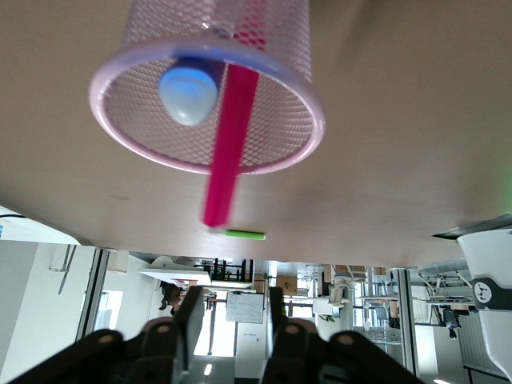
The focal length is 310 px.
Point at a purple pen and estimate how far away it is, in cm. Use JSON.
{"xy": [189, 90], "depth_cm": 10.4}
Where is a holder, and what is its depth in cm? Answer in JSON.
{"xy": [280, 120], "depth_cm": 14.1}
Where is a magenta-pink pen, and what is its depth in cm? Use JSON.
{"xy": [230, 144], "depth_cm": 13.9}
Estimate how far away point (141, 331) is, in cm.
11.8
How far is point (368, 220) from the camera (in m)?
0.592
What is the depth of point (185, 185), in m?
0.460
